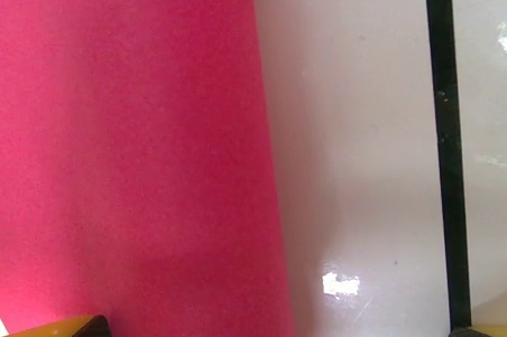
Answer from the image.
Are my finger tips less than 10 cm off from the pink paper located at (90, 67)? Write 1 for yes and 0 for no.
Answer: 1
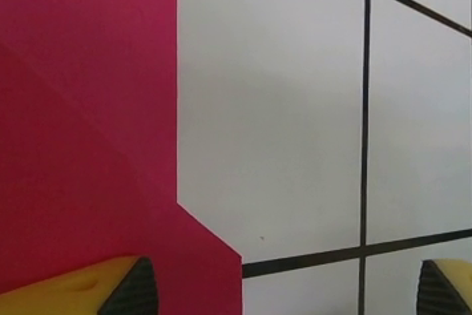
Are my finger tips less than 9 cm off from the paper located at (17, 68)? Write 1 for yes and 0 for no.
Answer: 1
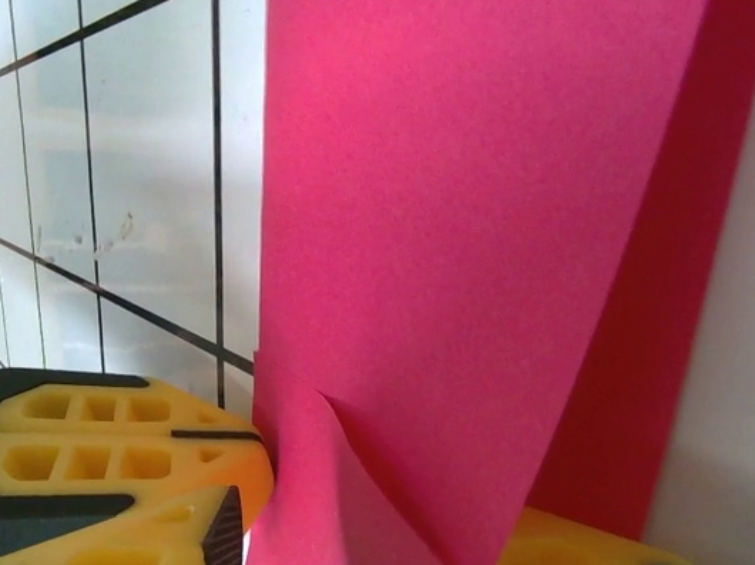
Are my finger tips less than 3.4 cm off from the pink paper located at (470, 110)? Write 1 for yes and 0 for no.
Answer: 0
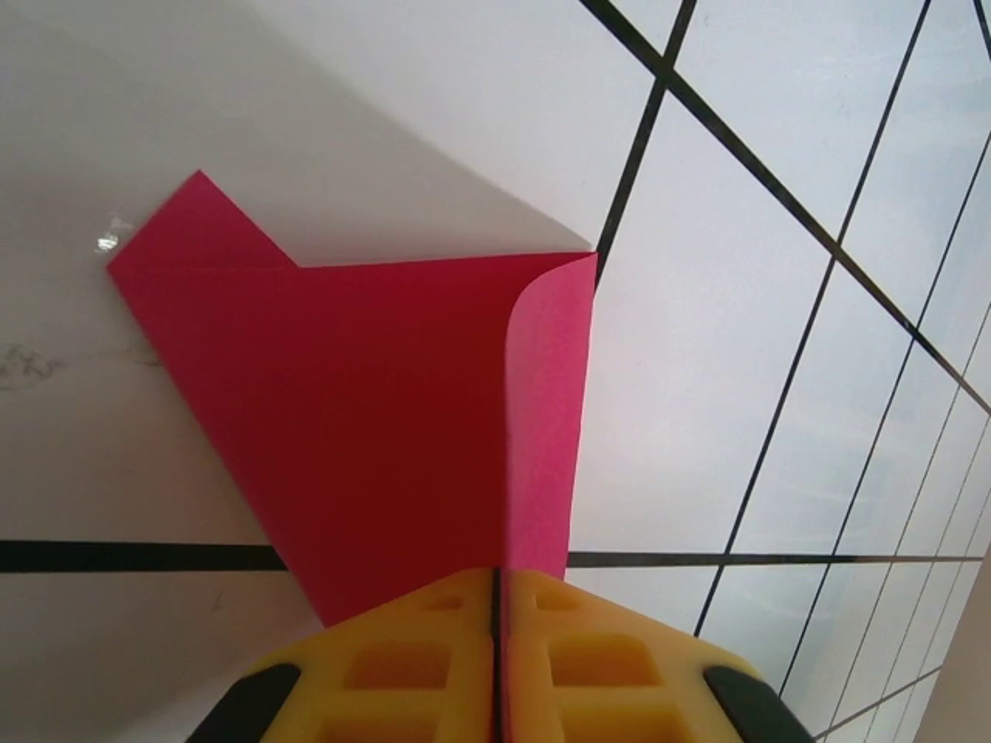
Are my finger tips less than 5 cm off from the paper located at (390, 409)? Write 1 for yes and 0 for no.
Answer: 1
